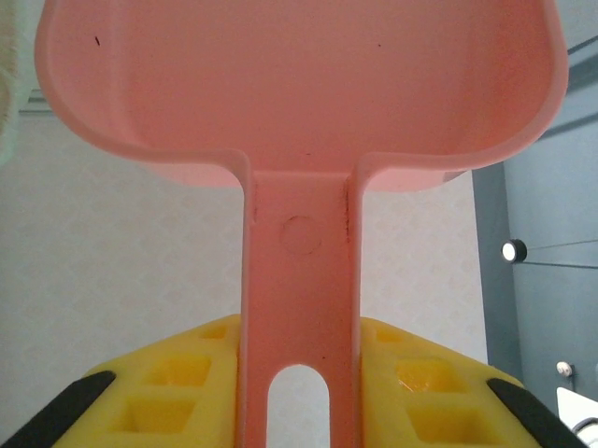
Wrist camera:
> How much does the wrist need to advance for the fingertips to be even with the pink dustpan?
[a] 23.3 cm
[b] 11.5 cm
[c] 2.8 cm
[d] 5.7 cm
d
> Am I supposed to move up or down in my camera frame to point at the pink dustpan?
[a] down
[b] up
b
